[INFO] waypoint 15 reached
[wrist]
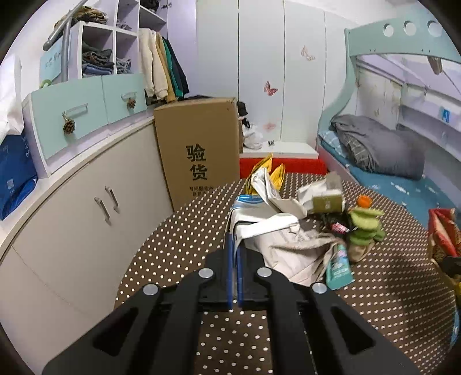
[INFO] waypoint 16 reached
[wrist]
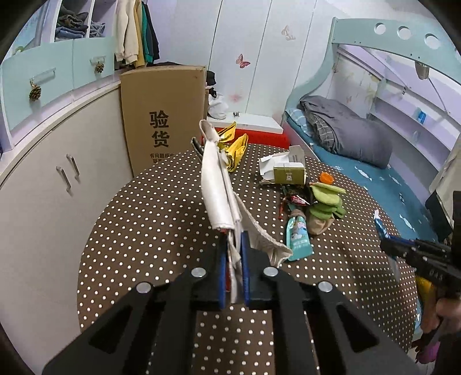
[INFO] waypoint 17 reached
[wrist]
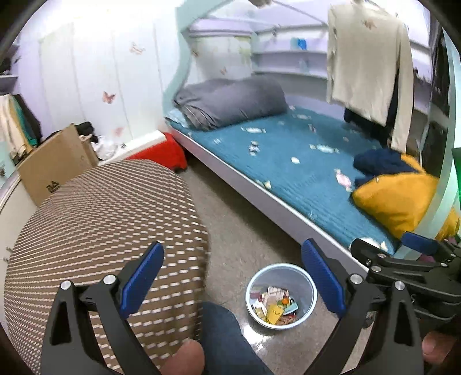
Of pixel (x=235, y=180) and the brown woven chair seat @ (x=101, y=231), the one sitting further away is pixel (x=235, y=180).
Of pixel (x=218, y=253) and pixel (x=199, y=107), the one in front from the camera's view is pixel (x=218, y=253).
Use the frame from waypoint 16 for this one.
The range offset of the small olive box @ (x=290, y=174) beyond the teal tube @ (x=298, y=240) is 6.8 centimetres.
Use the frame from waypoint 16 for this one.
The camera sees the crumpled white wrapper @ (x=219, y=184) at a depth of 11.0 centimetres.
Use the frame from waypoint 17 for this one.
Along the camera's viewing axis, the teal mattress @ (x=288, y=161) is 80.6 centimetres out.
